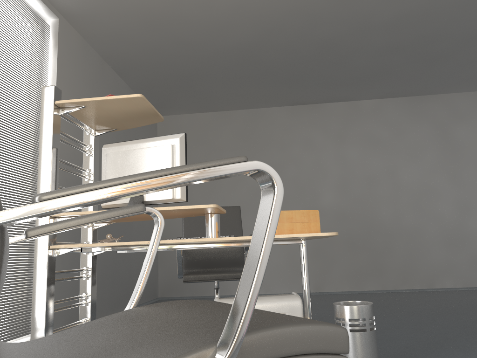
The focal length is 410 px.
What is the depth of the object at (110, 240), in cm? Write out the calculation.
Opposite edges: (98, 240), (120, 240)
Physical size ≈ 12.9 cm
Size in the image = 120 - 98 = 22 px
Distance = focal length × physical size / size in the image = 410 × 12.9 / 22 = 240.4 cm
